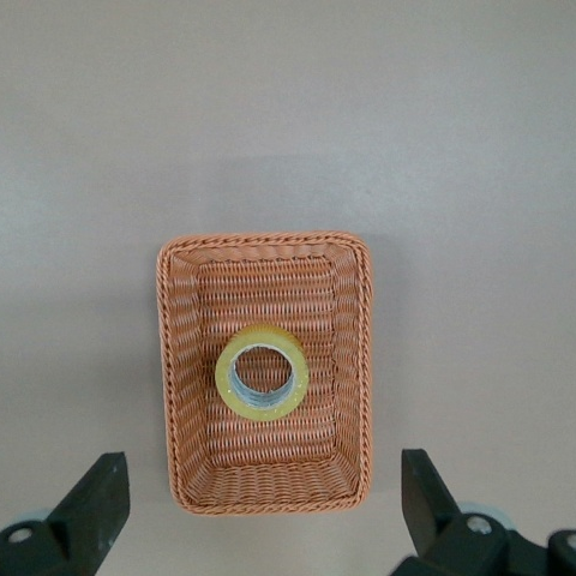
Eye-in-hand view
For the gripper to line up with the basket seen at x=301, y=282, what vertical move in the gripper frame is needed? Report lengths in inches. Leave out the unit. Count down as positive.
-0.8
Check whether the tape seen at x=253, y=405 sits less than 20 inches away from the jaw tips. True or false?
true
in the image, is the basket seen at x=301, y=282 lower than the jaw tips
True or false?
false
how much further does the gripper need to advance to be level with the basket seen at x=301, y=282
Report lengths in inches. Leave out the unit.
16.6
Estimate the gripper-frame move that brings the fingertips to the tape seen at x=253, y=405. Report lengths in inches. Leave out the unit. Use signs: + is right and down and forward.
[-1.4, 4.9, 15.3]
